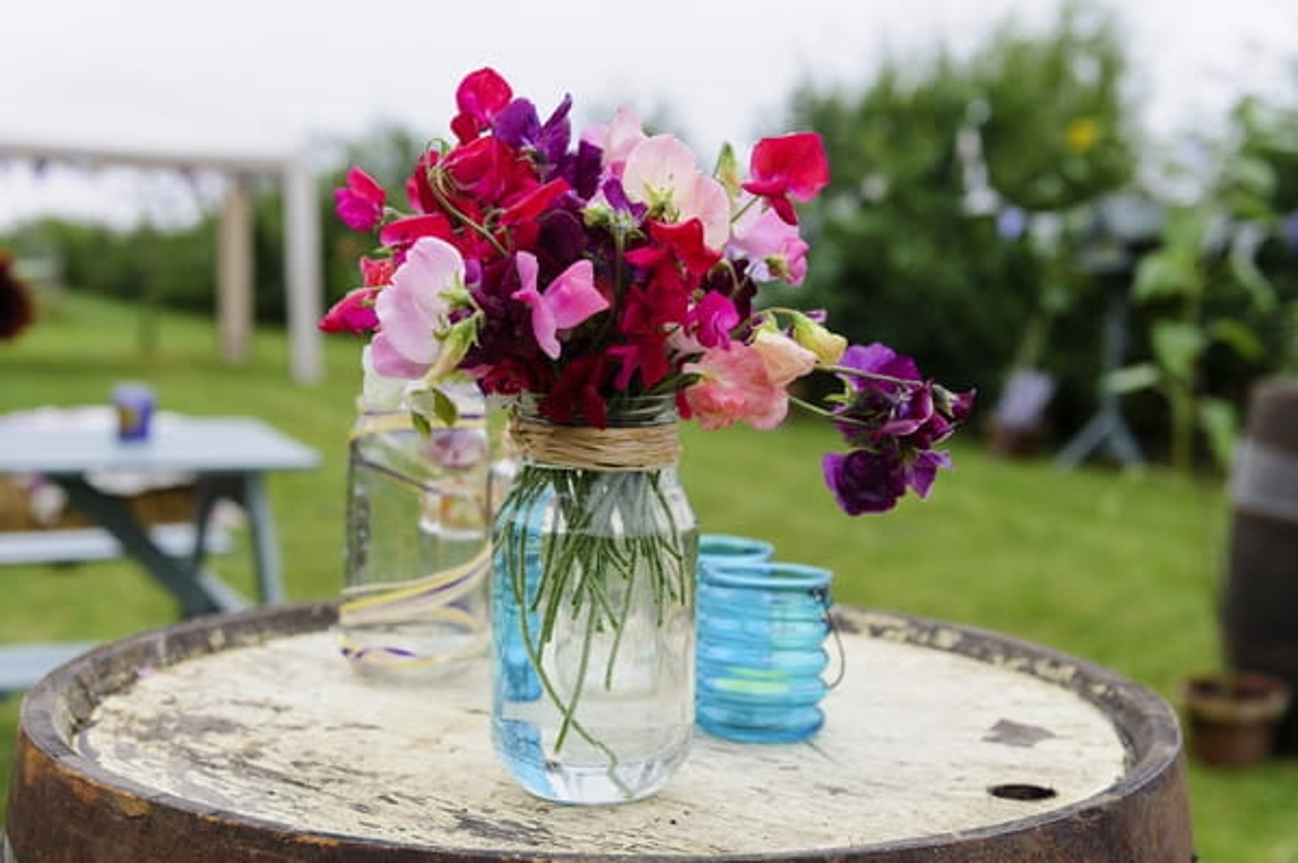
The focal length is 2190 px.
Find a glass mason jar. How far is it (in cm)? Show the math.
Pixel: (595, 608)
Opposite edges: (587, 803), (613, 405)
Span in pixels = √((613 − 587)² + (803 − 405)²) = 399 px
Actual span ≈ 17.1 cm
Depth = focal length × actual span ÷ span in pixels = 2190 × 17.1 ÷ 399 = 93.9 cm
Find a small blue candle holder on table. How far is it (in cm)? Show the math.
Pixel: (760, 649)
Opposite edges: (760, 561), (760, 742)
Span in pixels = 742 − 561 = 181 px
Actual span ≈ 8.8 cm
Depth = focal length × actual span ÷ span in pixels = 2190 × 8.8 ÷ 181 = 106.5 cm
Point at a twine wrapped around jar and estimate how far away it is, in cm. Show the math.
Pixel: (598, 444)
Opposite edges: (513, 440), (680, 450)
Span in pixels = √((680 − 513)² + (450 − 440)²) = 167 px
Actual span ≈ 7.1 cm
Depth = focal length × actual span ÷ span in pixels = 2190 × 7.1 ÷ 167 = 93.1 cm
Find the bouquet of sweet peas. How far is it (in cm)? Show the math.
Pixel: (621, 284)
Opposite edges: (336, 193), (965, 407)
Span in pixels = √((965 − 336)² + (407 − 193)²) = 664 px
Actual span ≈ 27.1 cm
Depth = focal length × actual span ÷ span in pixels = 2190 × 27.1 ÷ 664 = 89.4 cm
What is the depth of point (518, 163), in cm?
89.5
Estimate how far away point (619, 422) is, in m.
0.925
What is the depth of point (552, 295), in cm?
86.0
